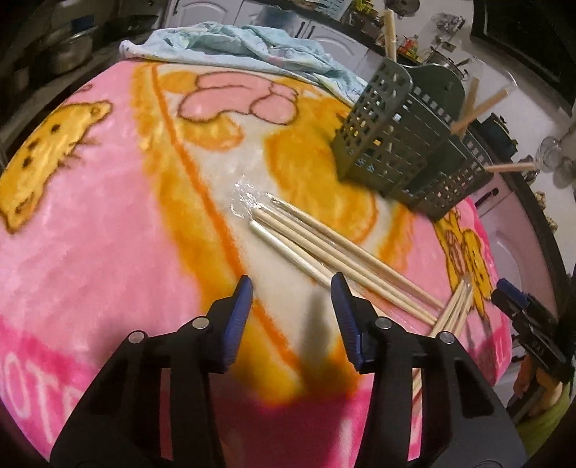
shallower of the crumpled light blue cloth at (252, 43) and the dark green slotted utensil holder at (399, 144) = dark green slotted utensil holder
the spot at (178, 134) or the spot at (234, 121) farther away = spot at (234, 121)
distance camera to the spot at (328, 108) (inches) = 11.7
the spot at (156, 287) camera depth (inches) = 3.9
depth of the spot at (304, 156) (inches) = 8.0
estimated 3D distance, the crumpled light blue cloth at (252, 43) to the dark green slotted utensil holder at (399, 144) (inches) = 12.9
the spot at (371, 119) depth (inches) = 6.6
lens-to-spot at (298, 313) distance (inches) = 4.8
